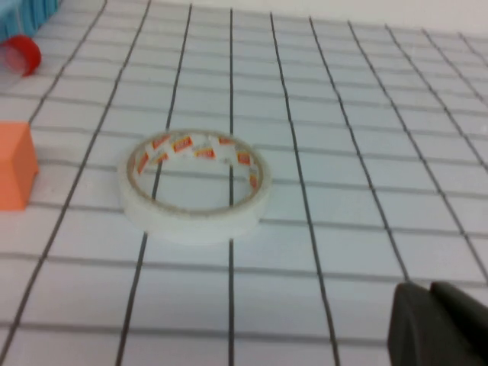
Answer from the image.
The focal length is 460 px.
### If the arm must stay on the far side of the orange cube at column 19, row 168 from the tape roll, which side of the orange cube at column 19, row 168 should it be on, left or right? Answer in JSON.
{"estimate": "left"}

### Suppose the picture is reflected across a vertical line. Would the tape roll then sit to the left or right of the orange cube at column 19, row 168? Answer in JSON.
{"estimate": "left"}

